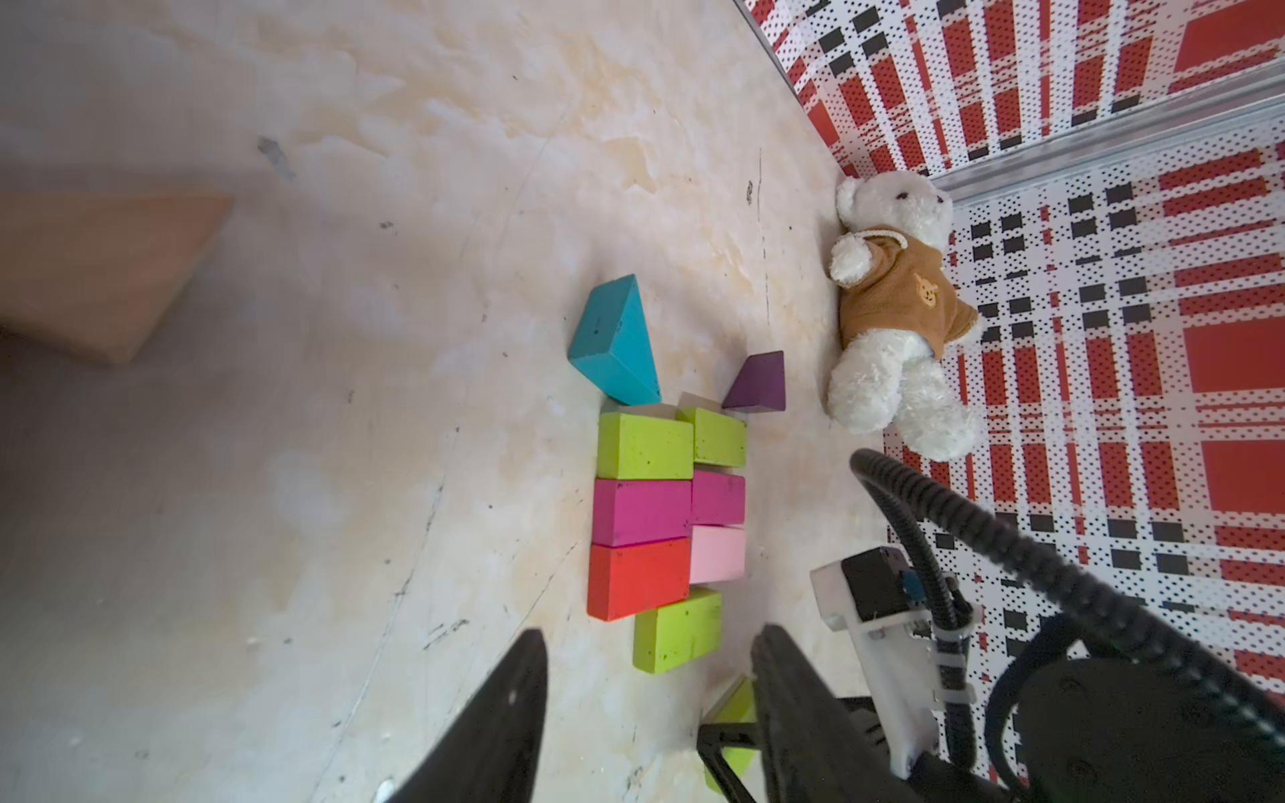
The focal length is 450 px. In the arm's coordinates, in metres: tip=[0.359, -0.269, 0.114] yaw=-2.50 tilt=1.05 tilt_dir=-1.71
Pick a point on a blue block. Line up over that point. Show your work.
Blue block: at (609, 355)
Where the gripper would land: (429, 591)
Gap right in the image ≈ 0.053 m
Gap up in the image ≈ 0.085 m
Image right, in the arm's axes = (cos(yaw), sin(yaw)) = (cos(-2.50), sin(-2.50)) = (-0.801, -0.598)
Image up, in the arm's axes = (-sin(yaw), cos(yaw)) = (0.598, -0.801)
Move = gap right × image right + gap up × image up = 0.053 × (-0.801, -0.598) + 0.085 × (0.598, -0.801) = (0.008, -0.100) m
Goal = tip + move = (0.359, -0.269) + (0.008, -0.100) = (0.367, -0.369) m
Length of the move = √(0.008² + (-0.100)²) = 0.100 m
Lined up to begin with (within 0.02 m)? 0.100 ≥ 0.02, so no
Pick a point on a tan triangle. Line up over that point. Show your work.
Tan triangle: at (127, 232)
Where the gripper would land: (429, 591)
Gap right in the image ≈ -0.083 m
Gap up in the image ≈ 0.079 m
Image right, in the arm's axes = (cos(yaw), sin(yaw)) = (cos(-2.50), sin(-2.50)) = (-0.801, -0.598)
Image up, in the arm's axes = (-sin(yaw), cos(yaw)) = (0.598, -0.801)
Move = gap right × image right + gap up × image up = -0.083 × (-0.801, -0.598) + 0.079 × (0.598, -0.801) = (0.114, -0.014) m
Goal = tip + move = (0.359, -0.269) + (0.114, -0.014) = (0.473, -0.283) m
Length of the move = √(0.114² + (-0.014)²) = 0.115 m
Lined up to begin with (within 0.02 m)? 0.115 ≥ 0.02, so no
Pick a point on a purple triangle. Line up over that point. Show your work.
Purple triangle: at (756, 394)
Where the gripper would land: (429, 591)
Gap right in the image ≈ 0.196 m
Gap up in the image ≈ 0.092 m
Image right, in the arm's axes = (cos(yaw), sin(yaw)) = (cos(-2.50), sin(-2.50)) = (-0.801, -0.598)
Image up, in the arm's axes = (-sin(yaw), cos(yaw)) = (0.598, -0.801)
Move = gap right × image right + gap up × image up = 0.196 × (-0.801, -0.598) + 0.092 × (0.598, -0.801) = (-0.102, -0.191) m
Goal = tip + move = (0.359, -0.269) + (-0.102, -0.191) = (0.257, -0.460) m
Length of the move = √((-0.102)² + (-0.191)²) = 0.217 m
Lined up to begin with (within 0.02 m)? 0.217 ≥ 0.02, so no
